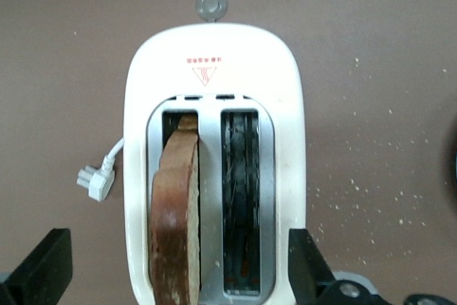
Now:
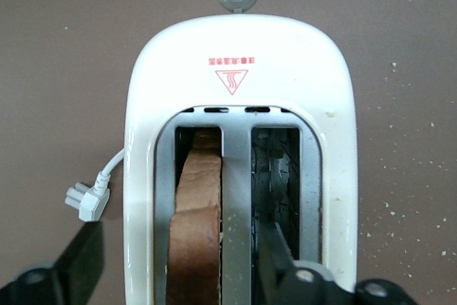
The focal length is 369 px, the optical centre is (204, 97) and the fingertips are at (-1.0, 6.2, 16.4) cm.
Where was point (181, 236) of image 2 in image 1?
[161, 184]
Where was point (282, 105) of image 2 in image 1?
[243, 93]
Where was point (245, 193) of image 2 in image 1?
[217, 163]
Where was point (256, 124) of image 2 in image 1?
[224, 109]
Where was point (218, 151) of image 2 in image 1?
[196, 130]
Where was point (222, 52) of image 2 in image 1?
[197, 53]
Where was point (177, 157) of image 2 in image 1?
[164, 136]
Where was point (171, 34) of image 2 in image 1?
[158, 40]
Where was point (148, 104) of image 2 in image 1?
[140, 95]
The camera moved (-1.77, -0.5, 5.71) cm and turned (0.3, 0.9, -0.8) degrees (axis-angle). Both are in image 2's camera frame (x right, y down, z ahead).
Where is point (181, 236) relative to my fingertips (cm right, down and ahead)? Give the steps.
In image 1: (161, 184)
Lens distortion: small
With the camera's turn undone = (161, 184) rotated by (-0.3, -0.9, 0.8) degrees = (154, 186)
Shift in y = 186 - 236 = -50 px
Pixels from centre = 186 - 97 = 89 px
Depth = (focal length * move down - pixels from centre * move ahead) / shift = (369 * (-0.5) - 89 * 5.71) / (-50) = (-184.5 - 508.19) / (-50) = -692.69 / (-50) = 13.9 cm
Right of the camera = (x - centre x) * depth / focal length = (181 - 204) * 13.9 / 369 = -0.9 cm
Down from the camera = (y - centre y) * depth / focal length = (236 - 97) * 13.9 / 369 = 5.2 cm
From the fingertips = (right, down, depth) - fingertips = (-0.9, 5.2, 13.9) - (-1.0, 6.2, 16.4) = (0.1, -1.0, -2.5) cm
If I closed now, would that point be between the fingertips? maybe
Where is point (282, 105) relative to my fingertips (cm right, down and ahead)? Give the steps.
In image 1: (243, 93)
Lens distortion: small
With the camera's turn undone = (243, 93) rotated by (-0.3, -0.9, 0.8) degrees = (237, 95)
Shift in x = 237 - 282 = -45 px
Pixels from centre = 237 - 204 = 33 px
Depth = (focal length * move right - pixels from centre * move ahead) / shift = (369 * (-1.77) - 33 * 5.71) / (-45) = (-653.13 - 188.43) / (-45) = -841.56 / (-45) = 18.7 cm
Right of the camera = (x - centre x) * depth / focal length = (282 - 204) * 18.7 / 369 = 4.0 cm
Down from the camera = (y - centre y) * depth / focal length = (105 - 97) * 18.7 / 369 = 0.4 cm
From the fingertips = (right, down, depth) - fingertips = (4.0, 0.4, 18.7) - (-1.0, 6.2, 16.4) = (5.0, -5.8, 2.3) cm
If I closed now, would that point be between the fingertips? no
